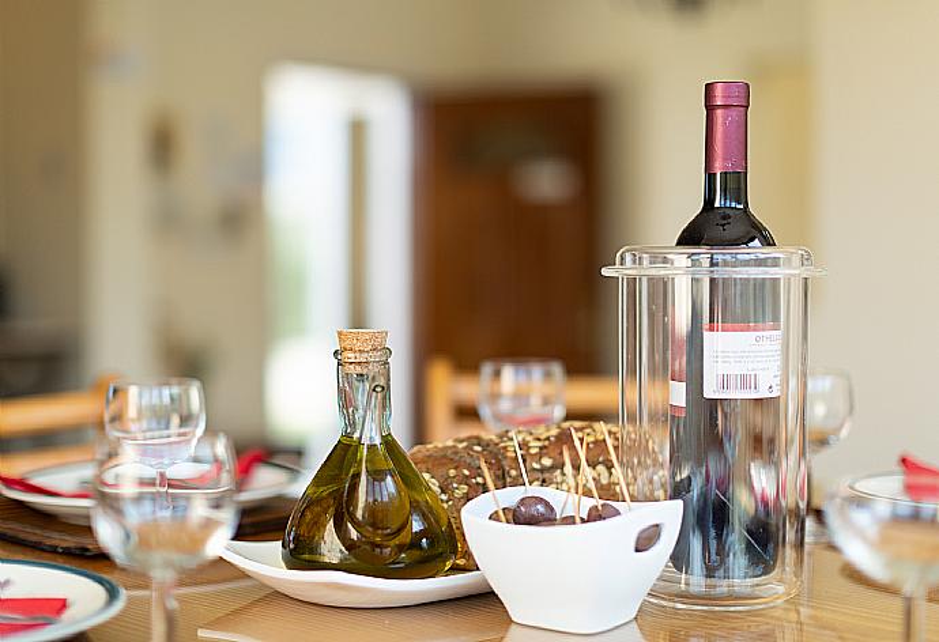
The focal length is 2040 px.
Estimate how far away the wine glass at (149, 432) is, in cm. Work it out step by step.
Edge pixels: (160, 380), (160, 486)
True span ≈ 7.9 cm
Span in pixels = 486 - 380 = 106 px
Depth = focal length × true span / span in pixels = 2040 × 7.9 / 106 = 152.0 cm
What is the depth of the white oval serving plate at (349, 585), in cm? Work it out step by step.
Edge pixels: (219, 553), (486, 592)
True span ≈ 16.4 cm
Span in pixels = √((486 - 219)² + (592 - 553)²) = 270 px
Depth = focal length × true span / span in pixels = 2040 × 16.4 / 270 = 123.9 cm
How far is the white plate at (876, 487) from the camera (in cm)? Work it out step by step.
Edge pixels: (848, 488), (909, 494)
True span ≈ 4.3 cm
Span in pixels = √((909 - 848)² + (494 - 488)²) = 61 px
Depth = focal length × true span / span in pixels = 2040 × 4.3 / 61 = 143.8 cm
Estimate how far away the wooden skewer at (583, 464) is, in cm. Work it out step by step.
Edge pixels: (573, 430), (596, 505)
True span ≈ 4.7 cm
Span in pixels = √((596 - 573)² + (505 - 430)²) = 78 px
Depth = focal length × true span / span in pixels = 2040 × 4.7 / 78 = 122.9 cm
